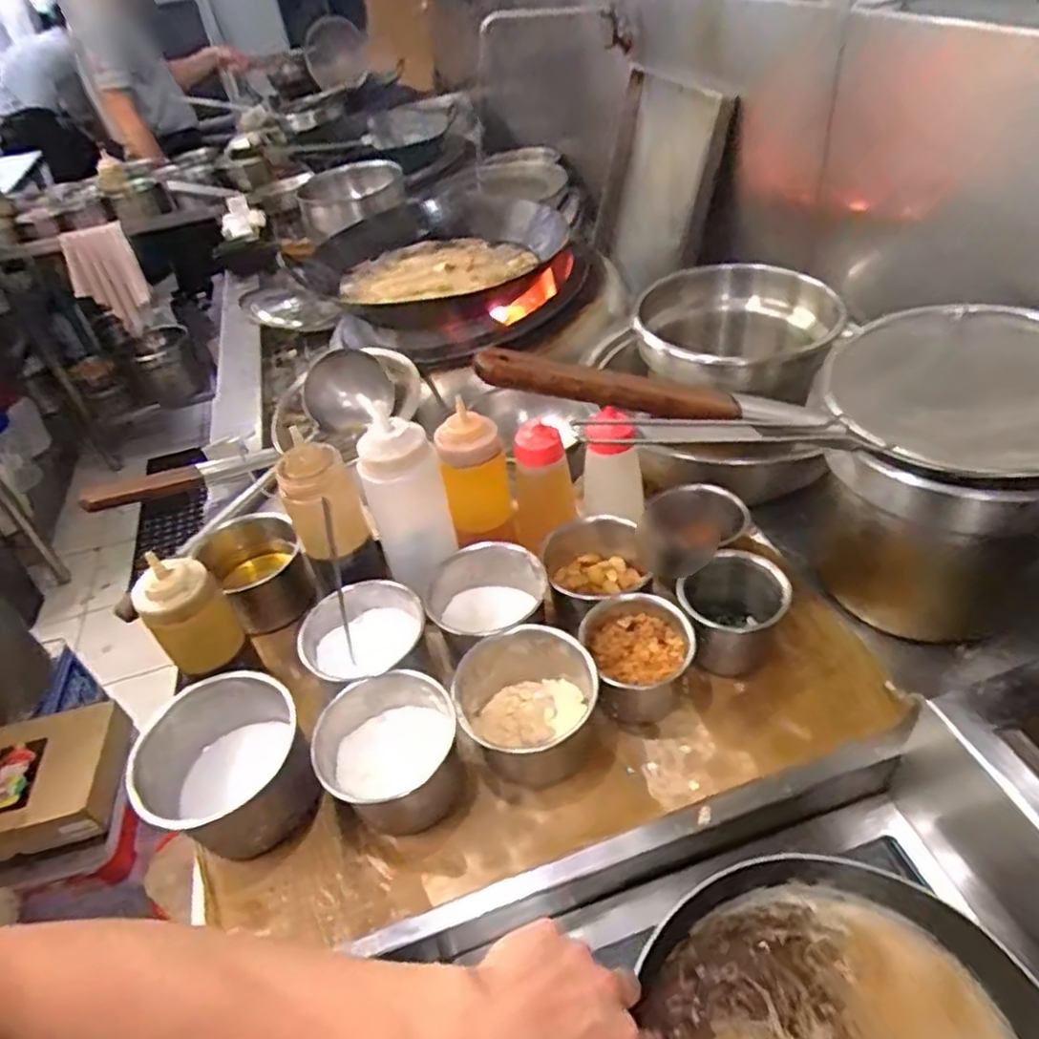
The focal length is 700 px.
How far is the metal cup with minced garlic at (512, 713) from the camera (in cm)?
63.4
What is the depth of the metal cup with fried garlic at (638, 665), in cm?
65.0
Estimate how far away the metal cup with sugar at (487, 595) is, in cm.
71.3
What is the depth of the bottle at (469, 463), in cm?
74.1
